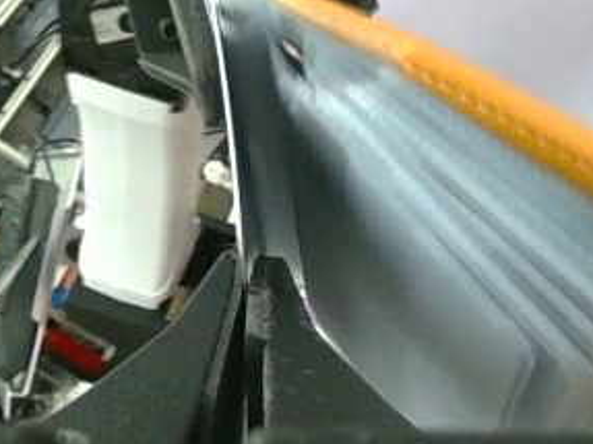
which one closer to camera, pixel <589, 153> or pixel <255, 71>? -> pixel <589, 153>
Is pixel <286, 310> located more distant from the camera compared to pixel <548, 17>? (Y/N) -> N
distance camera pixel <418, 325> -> approx. 128 mm
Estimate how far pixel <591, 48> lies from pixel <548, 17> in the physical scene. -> approx. 45 mm
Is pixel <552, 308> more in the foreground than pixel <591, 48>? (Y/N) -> Y
